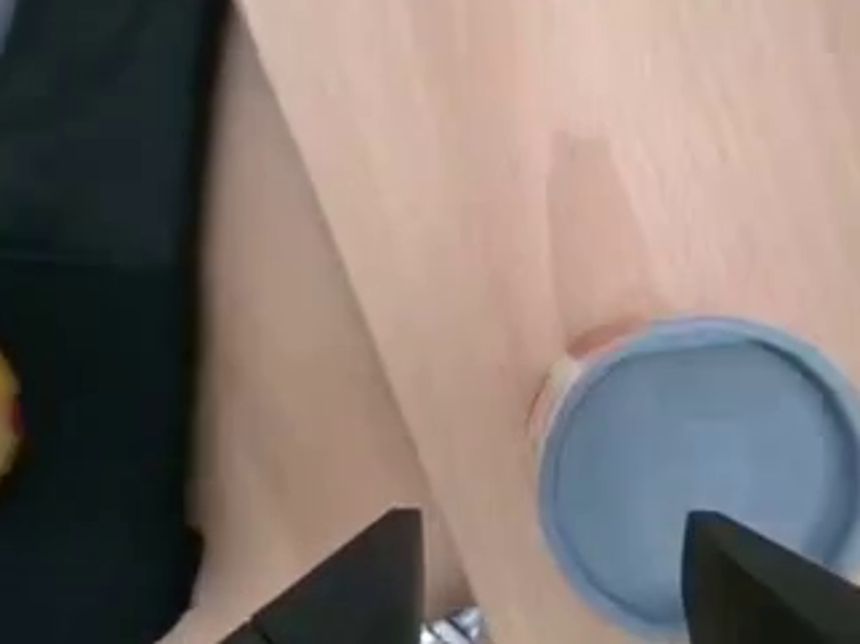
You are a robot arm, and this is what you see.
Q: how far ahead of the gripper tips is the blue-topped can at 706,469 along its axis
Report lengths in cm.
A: 5.3 cm in the pointing direction.
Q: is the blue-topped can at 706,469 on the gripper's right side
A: Yes.
